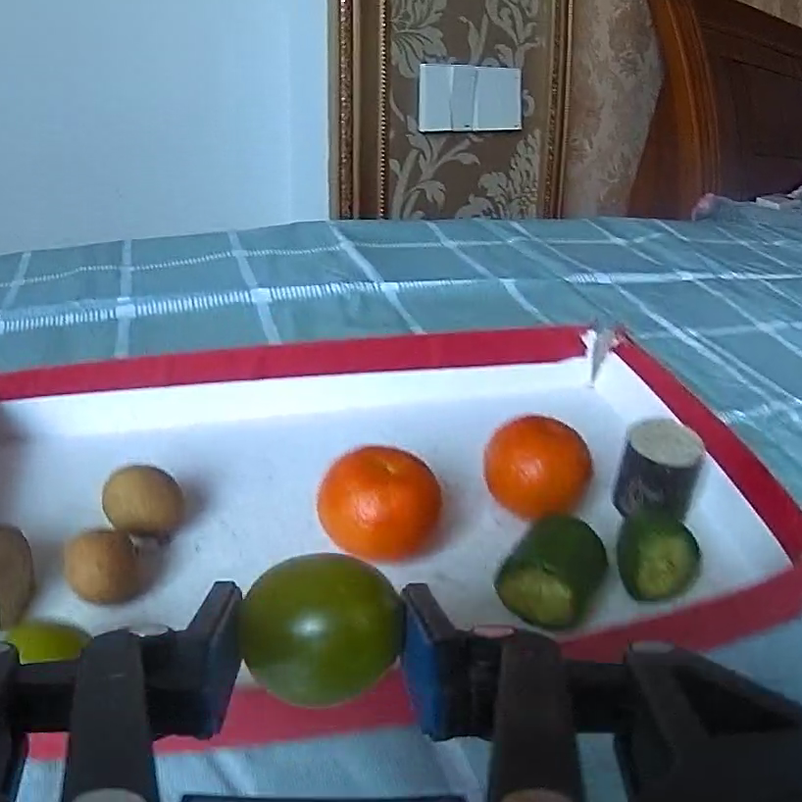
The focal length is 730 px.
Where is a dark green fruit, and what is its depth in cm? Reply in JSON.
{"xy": [322, 629], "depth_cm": 13.1}
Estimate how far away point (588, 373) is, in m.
0.37
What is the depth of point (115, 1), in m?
0.70
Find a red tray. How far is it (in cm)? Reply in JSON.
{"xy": [773, 502], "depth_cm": 24.7}
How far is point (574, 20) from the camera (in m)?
0.92
